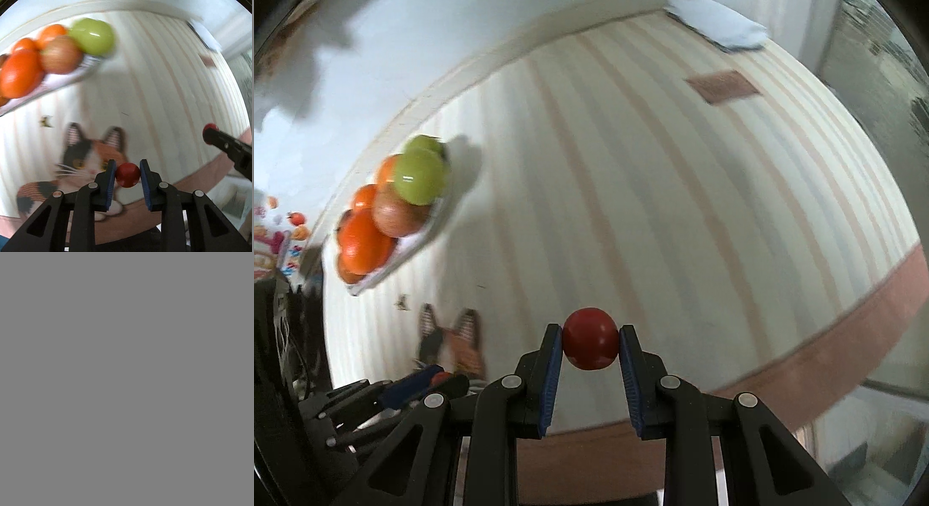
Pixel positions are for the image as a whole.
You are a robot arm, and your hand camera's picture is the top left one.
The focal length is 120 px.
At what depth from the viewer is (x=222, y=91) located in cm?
26.6

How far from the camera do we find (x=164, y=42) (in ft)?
0.81

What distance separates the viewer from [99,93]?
196 mm

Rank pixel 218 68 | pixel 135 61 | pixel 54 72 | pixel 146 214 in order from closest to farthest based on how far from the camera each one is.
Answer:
1. pixel 54 72
2. pixel 146 214
3. pixel 135 61
4. pixel 218 68

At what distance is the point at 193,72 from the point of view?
0.25 metres

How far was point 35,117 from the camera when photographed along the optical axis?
16.9 centimetres

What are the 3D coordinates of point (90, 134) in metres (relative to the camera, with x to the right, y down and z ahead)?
(-0.057, 0.013, 0.184)

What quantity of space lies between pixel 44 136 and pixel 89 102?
0.325 feet

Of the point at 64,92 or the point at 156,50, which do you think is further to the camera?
the point at 156,50

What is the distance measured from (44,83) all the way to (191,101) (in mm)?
302

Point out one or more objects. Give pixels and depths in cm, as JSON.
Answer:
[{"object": "small red fruit", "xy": [127, 175], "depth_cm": 10.3}, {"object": "striped tablecloth", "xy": [165, 87], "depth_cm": 22.2}, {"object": "heaped fruit plate", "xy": [52, 87], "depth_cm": 17.4}]

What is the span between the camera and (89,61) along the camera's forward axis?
192 mm

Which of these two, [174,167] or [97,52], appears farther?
[174,167]

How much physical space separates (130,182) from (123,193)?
9.7 centimetres

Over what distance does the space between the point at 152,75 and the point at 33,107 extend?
9.44 inches

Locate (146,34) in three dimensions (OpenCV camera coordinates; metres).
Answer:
(0.054, -0.241, 0.242)

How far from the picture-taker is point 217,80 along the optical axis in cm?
26.9

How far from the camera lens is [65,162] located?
169mm
